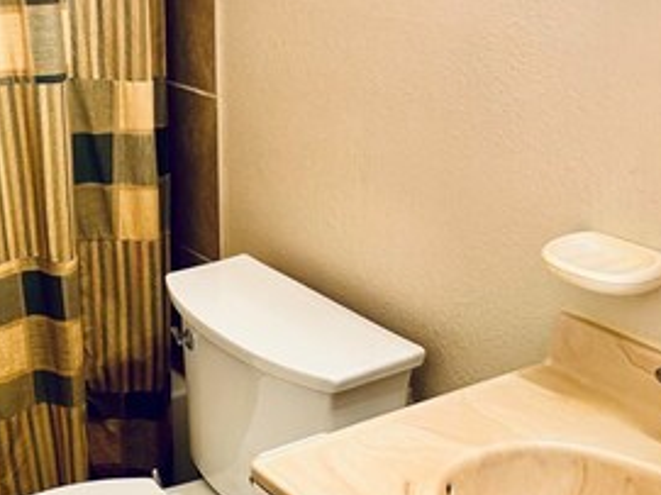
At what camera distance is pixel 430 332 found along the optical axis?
1663mm

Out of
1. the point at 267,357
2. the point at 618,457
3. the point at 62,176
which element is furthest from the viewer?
the point at 62,176

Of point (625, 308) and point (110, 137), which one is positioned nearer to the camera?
point (625, 308)

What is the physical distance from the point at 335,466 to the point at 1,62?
1.00 meters

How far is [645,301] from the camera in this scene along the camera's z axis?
1368 millimetres

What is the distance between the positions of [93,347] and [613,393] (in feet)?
3.45

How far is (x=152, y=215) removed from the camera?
2041 mm

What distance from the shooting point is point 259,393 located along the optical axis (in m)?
1.66

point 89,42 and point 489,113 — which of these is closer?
point 489,113

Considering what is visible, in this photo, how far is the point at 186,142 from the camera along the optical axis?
2.11 metres

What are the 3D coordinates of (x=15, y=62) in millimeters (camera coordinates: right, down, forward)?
(-540, -321, 1851)

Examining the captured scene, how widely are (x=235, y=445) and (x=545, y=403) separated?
0.55 m

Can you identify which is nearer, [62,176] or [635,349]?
[635,349]

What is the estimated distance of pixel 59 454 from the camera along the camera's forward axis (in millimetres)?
2091

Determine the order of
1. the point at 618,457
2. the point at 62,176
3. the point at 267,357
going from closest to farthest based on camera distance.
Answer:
the point at 618,457 → the point at 267,357 → the point at 62,176

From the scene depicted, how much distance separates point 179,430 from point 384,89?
38.1 inches

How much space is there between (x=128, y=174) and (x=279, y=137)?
0.32m

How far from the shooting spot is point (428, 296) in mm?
1649

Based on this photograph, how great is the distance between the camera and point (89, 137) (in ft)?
6.51

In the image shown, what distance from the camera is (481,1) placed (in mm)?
1455

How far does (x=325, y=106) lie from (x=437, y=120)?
25cm

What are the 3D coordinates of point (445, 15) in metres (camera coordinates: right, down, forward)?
(0.15, -0.30, 1.51)

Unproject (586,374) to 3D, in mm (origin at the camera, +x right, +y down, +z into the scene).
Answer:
(309, 157, 1422)
